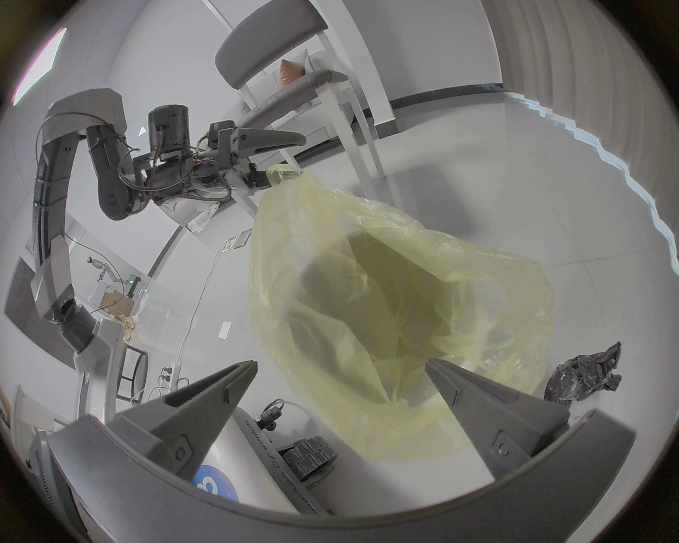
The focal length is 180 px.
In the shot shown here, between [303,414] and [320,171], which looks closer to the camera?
[303,414]

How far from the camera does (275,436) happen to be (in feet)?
1.161

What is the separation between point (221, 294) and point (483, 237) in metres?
1.064

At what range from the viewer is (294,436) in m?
0.337

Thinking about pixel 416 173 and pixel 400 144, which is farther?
pixel 400 144

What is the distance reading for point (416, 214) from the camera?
0.536 meters

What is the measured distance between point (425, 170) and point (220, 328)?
1.069m

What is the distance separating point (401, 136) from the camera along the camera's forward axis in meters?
0.900

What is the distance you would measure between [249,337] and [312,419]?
1.165 ft

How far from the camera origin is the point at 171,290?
1.286m

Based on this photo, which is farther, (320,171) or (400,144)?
(320,171)

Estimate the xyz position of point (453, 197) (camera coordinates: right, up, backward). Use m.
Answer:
(0.365, 0.240, -0.507)

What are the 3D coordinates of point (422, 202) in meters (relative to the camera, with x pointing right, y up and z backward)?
(0.274, 0.232, -0.554)

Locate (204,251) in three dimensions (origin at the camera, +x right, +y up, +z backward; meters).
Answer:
(-1.123, 0.169, -1.308)

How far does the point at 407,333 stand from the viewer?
34.0 centimetres

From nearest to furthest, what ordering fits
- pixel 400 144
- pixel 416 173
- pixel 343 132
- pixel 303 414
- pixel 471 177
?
pixel 343 132
pixel 303 414
pixel 471 177
pixel 416 173
pixel 400 144

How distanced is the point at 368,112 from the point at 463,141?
3.875 feet

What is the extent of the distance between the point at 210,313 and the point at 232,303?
6.97 inches

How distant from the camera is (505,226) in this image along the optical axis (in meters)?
0.377

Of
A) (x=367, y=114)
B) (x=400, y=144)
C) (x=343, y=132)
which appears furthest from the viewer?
(x=367, y=114)

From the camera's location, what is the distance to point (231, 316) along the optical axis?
68.1 cm

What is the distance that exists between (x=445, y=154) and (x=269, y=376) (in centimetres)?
106.1

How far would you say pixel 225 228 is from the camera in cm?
132.7
